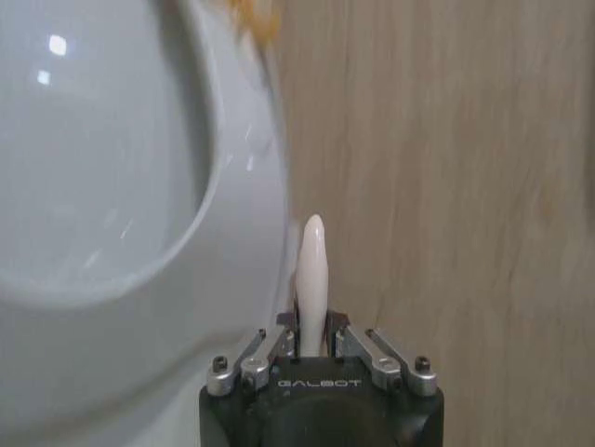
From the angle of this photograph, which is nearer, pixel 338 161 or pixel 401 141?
pixel 401 141

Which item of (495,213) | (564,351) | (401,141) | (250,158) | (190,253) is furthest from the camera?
(401,141)

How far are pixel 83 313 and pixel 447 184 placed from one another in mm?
501

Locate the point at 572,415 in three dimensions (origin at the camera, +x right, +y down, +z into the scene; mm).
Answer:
(342, 177, 374)

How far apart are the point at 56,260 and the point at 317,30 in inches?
25.78

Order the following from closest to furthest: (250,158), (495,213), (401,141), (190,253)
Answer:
(190,253) < (250,158) < (495,213) < (401,141)

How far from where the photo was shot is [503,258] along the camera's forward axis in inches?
17.35

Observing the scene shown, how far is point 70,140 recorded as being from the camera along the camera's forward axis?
0.810 ft

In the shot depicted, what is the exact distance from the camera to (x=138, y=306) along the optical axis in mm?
215

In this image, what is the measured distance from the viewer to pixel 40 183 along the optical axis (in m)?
0.228

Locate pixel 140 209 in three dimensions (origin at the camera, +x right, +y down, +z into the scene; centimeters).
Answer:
(-14.1, -1.2, 26.9)

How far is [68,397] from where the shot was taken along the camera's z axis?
18.9 cm

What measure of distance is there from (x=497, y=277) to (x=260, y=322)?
35.9 cm

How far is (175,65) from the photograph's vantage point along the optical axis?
30.3 cm

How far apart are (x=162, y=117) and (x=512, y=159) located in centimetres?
47.7

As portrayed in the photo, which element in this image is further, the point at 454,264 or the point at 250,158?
the point at 454,264

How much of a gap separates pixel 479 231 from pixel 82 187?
0.506 m

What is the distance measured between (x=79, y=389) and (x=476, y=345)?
1.589ft

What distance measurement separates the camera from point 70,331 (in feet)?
0.604

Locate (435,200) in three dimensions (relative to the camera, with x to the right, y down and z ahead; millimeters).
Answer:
(232, -33, 510)

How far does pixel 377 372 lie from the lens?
0.426 feet

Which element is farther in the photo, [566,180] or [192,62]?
[566,180]

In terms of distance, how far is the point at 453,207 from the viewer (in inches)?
19.33
